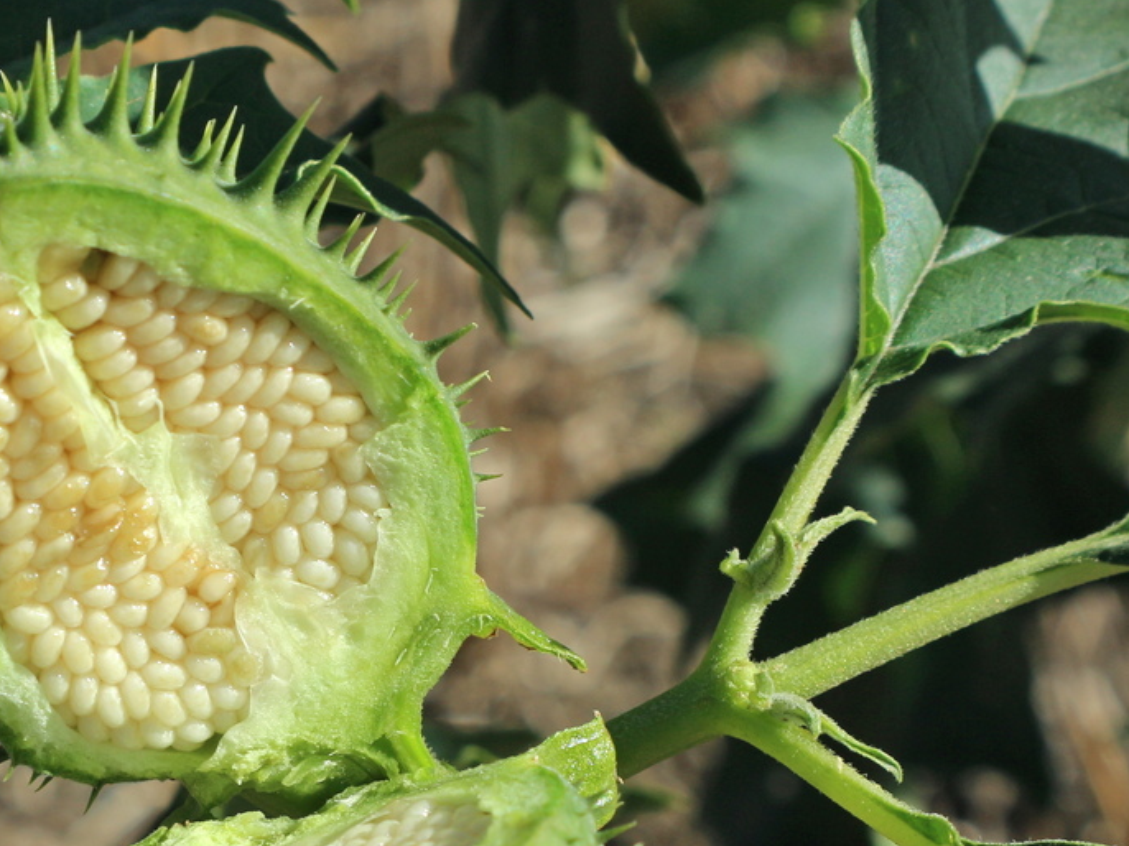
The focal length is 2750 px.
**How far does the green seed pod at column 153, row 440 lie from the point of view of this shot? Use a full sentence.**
The green seed pod at column 153, row 440 has a depth from the camera of 16.1 centimeters.

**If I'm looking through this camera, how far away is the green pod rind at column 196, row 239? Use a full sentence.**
In this image, the depth of the green pod rind at column 196, row 239 is roughly 15.0 centimeters.

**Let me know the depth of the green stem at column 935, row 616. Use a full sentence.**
The distance between the lens and the green stem at column 935, row 616 is 16.9 centimeters.

